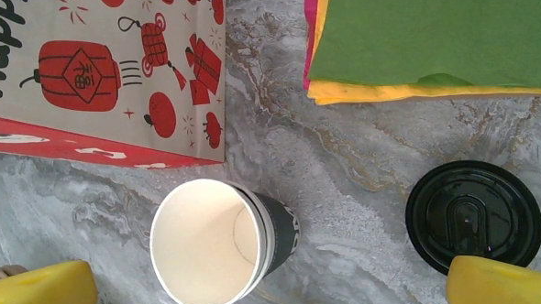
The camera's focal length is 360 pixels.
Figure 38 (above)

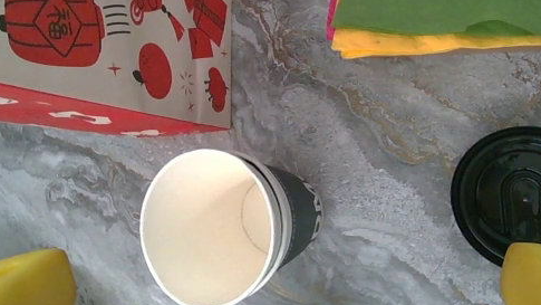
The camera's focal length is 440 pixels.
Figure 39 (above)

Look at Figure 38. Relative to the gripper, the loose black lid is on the right.
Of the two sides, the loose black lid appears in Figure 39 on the right.
